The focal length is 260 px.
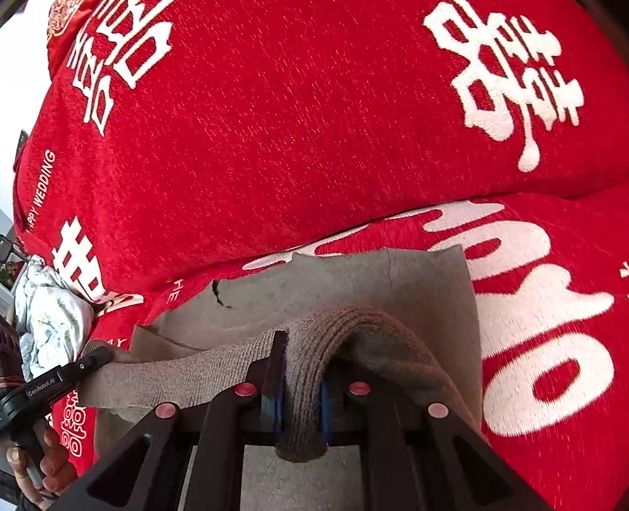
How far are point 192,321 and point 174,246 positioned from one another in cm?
10.3

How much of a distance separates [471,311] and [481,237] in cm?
10.3

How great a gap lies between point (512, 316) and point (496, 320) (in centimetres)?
1.4

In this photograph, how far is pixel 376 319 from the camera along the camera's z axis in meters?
0.105

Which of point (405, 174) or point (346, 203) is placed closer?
point (405, 174)

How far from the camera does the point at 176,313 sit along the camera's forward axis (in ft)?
1.100

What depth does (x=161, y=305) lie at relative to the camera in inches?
16.25

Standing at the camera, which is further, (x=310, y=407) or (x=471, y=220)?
(x=471, y=220)

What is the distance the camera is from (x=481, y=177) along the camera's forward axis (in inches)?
8.22

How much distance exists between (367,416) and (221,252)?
0.290 meters

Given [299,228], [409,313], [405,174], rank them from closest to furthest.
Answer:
[409,313], [405,174], [299,228]

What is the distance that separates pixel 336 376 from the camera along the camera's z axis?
8.3cm

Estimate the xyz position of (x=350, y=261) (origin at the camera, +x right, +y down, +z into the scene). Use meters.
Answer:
(0.035, 0.006, 0.251)

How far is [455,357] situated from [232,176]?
24.5cm

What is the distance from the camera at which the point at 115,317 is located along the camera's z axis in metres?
0.494

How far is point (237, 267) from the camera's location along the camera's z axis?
361 mm

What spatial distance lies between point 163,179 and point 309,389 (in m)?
0.284

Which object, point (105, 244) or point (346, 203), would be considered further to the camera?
point (105, 244)

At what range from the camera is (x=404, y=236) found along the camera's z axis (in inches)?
10.38

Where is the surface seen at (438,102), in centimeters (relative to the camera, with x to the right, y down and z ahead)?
(10.4, -12.8, 17.0)

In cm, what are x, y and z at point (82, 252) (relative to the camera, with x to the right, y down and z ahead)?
(-53.5, -2.0, 42.1)

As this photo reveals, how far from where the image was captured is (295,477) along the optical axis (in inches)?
4.79

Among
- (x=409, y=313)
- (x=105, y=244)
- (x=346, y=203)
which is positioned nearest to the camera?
(x=409, y=313)
